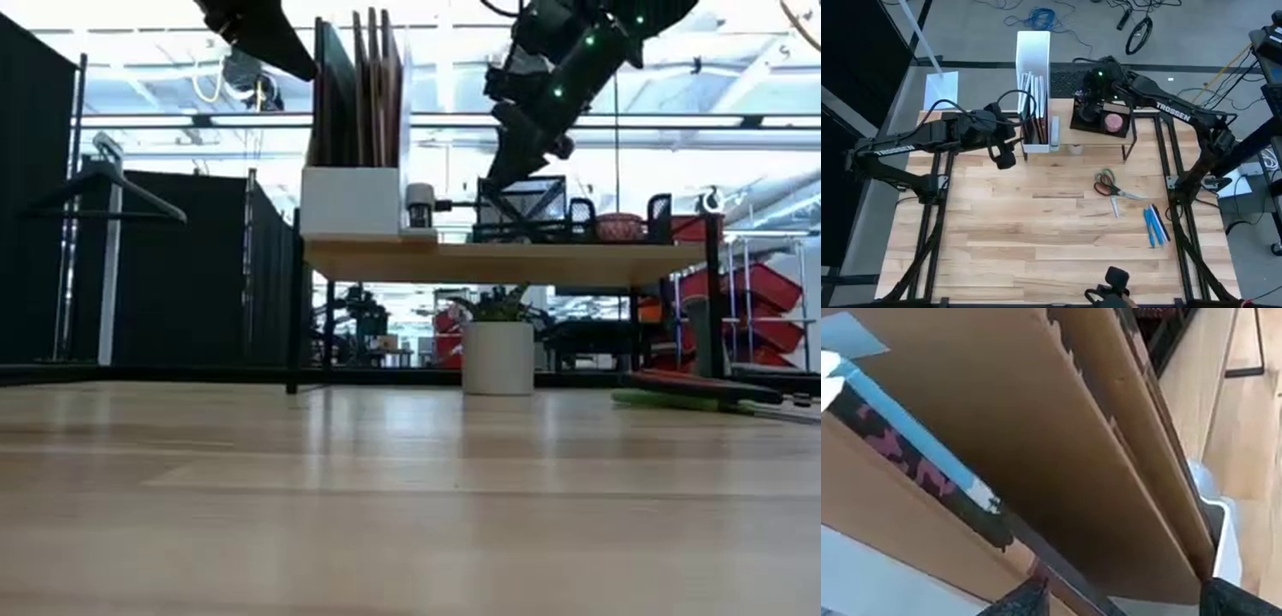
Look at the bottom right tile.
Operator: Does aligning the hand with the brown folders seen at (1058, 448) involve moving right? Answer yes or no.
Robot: no
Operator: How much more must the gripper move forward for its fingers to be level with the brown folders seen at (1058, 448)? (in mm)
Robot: 30
